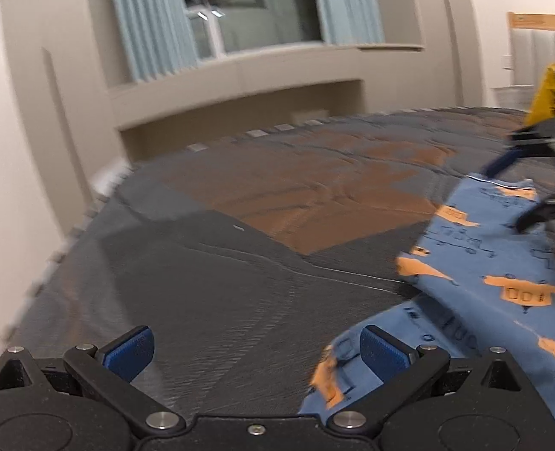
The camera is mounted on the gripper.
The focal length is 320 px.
Operator: Which object lies further away from the lens, pixel 102,116 or pixel 397,149?
Robot: pixel 102,116
Operator: Checking: how far is pixel 184,11 from pixel 331,51 in metres?
Robot: 1.02
Operator: Estimate how far from the lens pixel 331,51 is. (in metres)
Robot: 1.58
Operator: distance pixel 102,116 and pixel 433,47
(in metres)
Robot: 2.05
Operator: From the camera, how far is pixel 184,11 in metres?
Robot: 1.70
Operator: how far is pixel 513,102 from pixel 125,37 in real life
(in metres)
Robot: 2.38
Operator: What's the depth of pixel 433,47 in this frame in metres?
Robot: 1.67
Operator: what's the gap in depth from pixel 513,102 to pixel 125,37
(in metres)
Robot: 0.38
